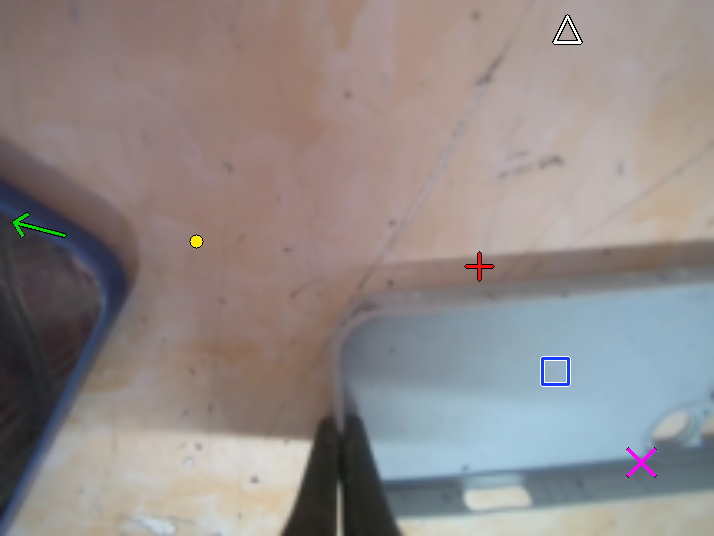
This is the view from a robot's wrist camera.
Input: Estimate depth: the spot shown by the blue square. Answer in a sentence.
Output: Measured from the camera, the spot shown by the blue square is 9.6cm away.
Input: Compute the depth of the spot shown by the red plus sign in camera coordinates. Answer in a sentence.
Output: The distance from the camera to the spot shown by the red plus sign is 8.3cm.
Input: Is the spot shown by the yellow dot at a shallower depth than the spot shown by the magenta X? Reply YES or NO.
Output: YES
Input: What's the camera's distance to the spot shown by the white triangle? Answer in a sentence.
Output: Judging by eye, the spot shown by the white triangle is 6.6cm from the camera.
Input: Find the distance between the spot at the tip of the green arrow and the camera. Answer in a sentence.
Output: The image puts the spot at the tip of the green arrow at a depth of 5.8cm.
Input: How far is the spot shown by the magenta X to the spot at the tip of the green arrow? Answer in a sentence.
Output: The Euclidean distance from the spot shown by the magenta X to the spot at the tip of the green arrow measures 19.7cm.
